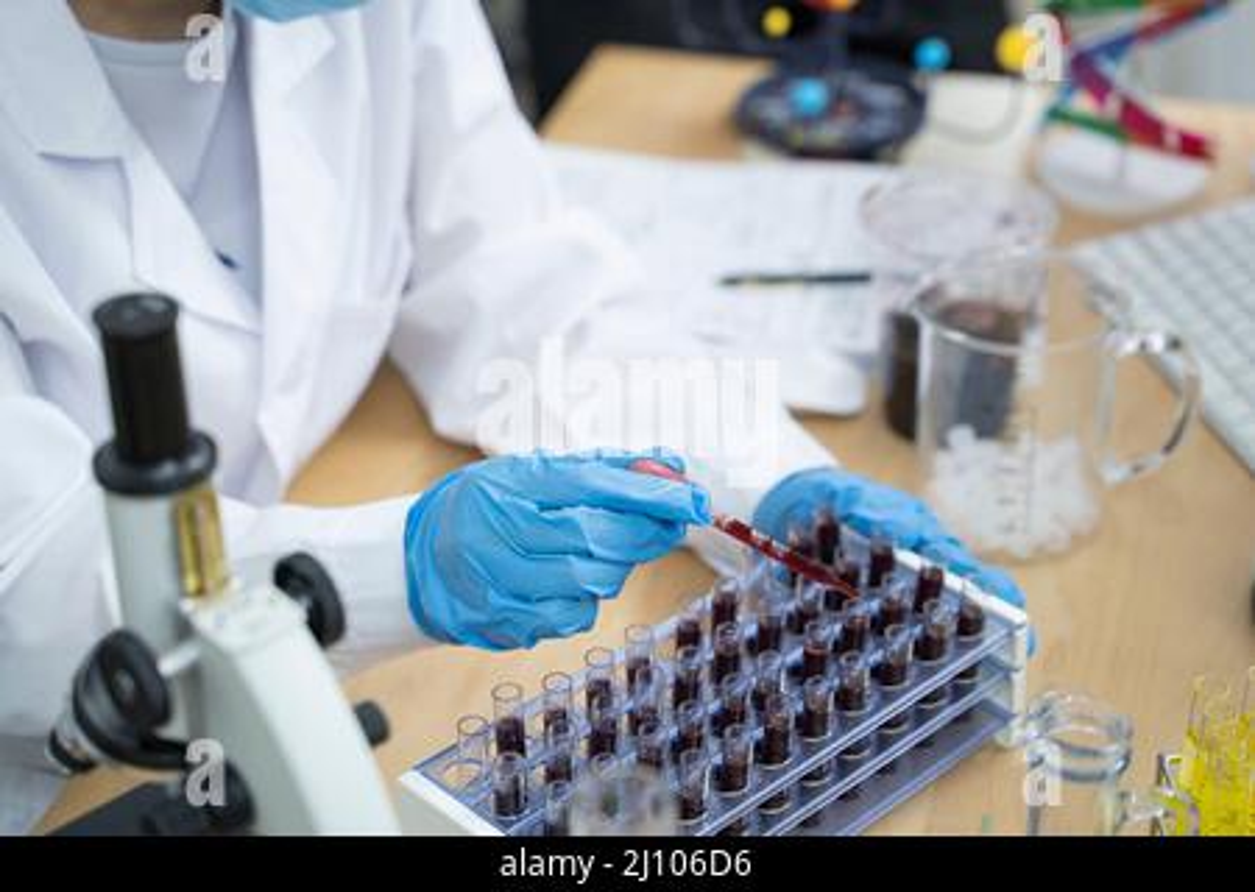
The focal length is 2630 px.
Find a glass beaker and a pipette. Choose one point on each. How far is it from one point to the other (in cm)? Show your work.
Glass beaker: at (1030, 400), depth ~ 156.7 cm
Pipette: at (757, 536), depth ~ 135.1 cm
Offset across the image ~ 18.9 cm
Depth offset = 156.7 - 135.1 = 21.6 cm
Straight-line distance = sqrt(offset across the image**2 + depth offset**2) = sqrt(18.9**2 + 21.6**2) = 28.7 cm
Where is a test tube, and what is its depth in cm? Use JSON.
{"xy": [852, 709], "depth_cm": 130.4}
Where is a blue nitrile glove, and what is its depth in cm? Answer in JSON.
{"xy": [536, 542], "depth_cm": 130.3}
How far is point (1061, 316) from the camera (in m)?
1.652
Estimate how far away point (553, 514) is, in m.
1.307
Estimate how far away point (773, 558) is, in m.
1.360
